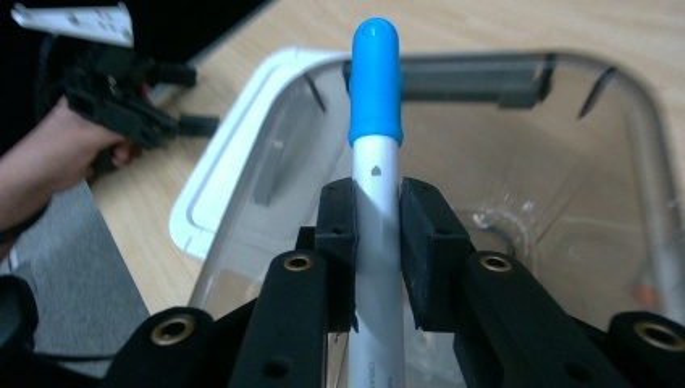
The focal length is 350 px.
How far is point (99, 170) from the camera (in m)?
0.38
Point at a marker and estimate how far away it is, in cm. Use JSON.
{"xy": [377, 343], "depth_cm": 9.3}
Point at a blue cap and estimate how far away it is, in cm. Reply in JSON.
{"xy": [377, 76], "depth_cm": 12.7}
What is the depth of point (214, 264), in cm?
15.3
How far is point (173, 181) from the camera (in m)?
0.36
